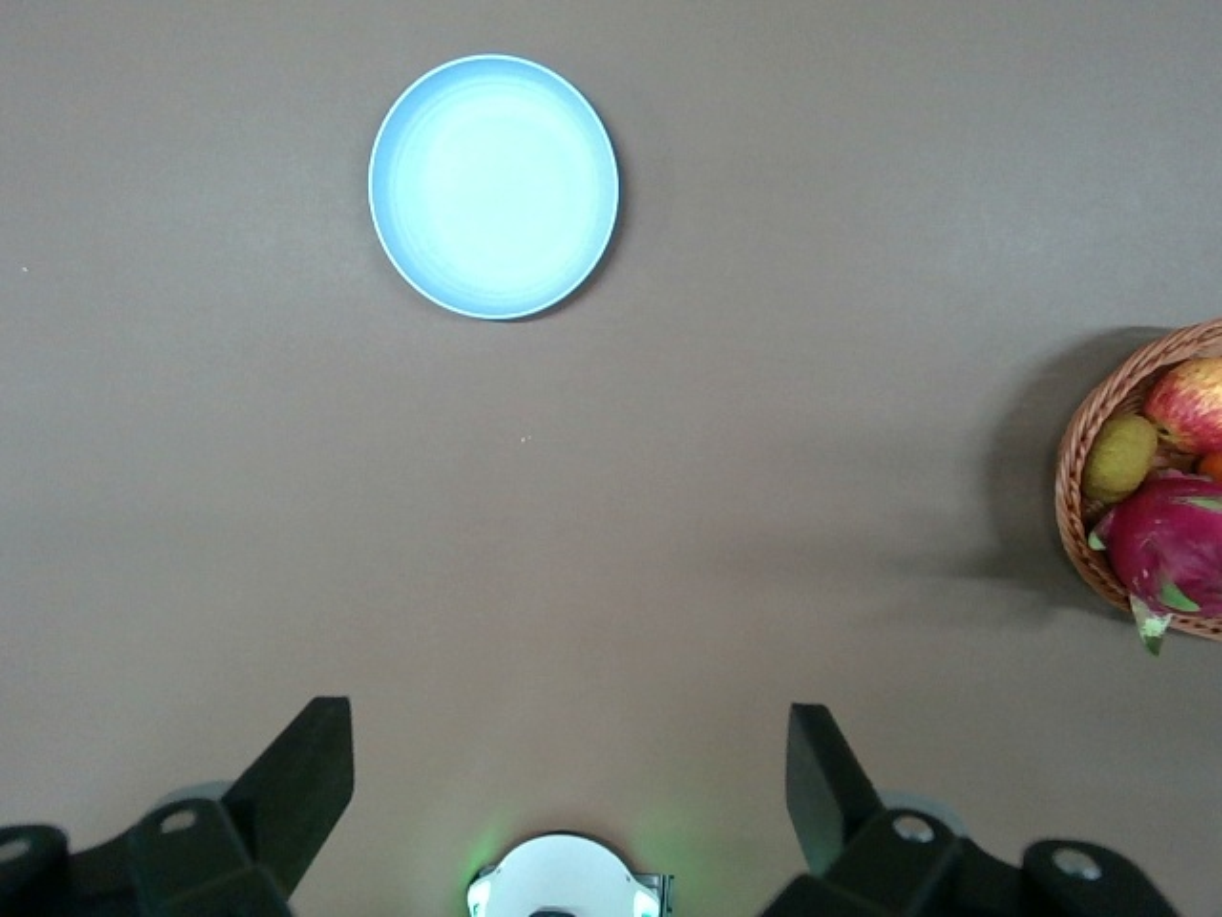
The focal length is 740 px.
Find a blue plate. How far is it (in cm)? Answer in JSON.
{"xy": [493, 180], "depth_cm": 59.2}
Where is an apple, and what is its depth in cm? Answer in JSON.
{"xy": [1180, 409], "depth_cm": 54.4}
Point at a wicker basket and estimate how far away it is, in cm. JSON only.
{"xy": [1121, 392], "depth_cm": 55.1}
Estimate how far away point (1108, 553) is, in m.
0.58
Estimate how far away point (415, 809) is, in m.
0.72
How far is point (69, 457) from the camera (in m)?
0.66
